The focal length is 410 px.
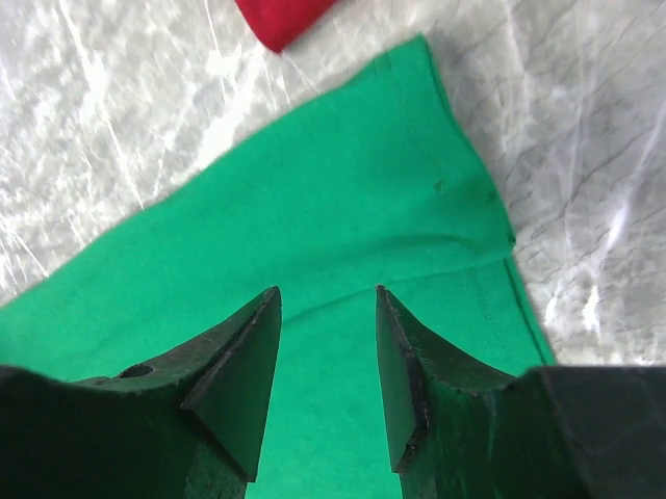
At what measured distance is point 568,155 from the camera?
159mm

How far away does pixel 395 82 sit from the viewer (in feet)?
0.569

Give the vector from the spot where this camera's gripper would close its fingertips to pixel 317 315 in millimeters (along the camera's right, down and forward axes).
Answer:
(-8, 20, 80)

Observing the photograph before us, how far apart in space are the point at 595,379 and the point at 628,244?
0.522 feet

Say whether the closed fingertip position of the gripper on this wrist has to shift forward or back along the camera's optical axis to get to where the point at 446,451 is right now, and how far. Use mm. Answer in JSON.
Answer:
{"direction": "back", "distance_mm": 91}

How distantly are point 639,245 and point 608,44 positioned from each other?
0.253 ft

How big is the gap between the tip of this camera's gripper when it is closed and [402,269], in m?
0.063

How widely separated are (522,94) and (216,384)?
0.152 meters

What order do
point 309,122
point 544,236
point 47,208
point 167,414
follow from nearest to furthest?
point 167,414 < point 544,236 < point 309,122 < point 47,208

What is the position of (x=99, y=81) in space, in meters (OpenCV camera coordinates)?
(-0.142, -0.098, 0.238)

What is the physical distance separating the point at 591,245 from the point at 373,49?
0.404 ft

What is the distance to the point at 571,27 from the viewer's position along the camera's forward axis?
0.479 feet

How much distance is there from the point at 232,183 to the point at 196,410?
6.84 inches

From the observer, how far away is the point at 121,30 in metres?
0.221

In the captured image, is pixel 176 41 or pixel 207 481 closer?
pixel 207 481

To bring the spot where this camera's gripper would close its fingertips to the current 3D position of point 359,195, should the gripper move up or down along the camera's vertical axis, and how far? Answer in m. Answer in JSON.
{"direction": "up", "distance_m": 0.043}

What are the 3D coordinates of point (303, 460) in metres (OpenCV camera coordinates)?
(-0.026, 0.144, 0.275)

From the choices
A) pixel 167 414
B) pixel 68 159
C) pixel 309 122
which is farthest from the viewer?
pixel 68 159

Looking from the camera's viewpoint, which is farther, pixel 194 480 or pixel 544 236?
pixel 544 236

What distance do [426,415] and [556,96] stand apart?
5.66 inches

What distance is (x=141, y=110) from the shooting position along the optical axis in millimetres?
234

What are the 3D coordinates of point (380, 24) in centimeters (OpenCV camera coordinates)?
(1.6, -9.3, 17.0)

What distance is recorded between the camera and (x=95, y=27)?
22.7cm

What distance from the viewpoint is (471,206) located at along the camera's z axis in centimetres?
17.9

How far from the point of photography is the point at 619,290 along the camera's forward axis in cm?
16.8

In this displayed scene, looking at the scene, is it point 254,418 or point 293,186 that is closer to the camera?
point 254,418

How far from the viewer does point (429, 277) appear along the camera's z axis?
19.7 centimetres
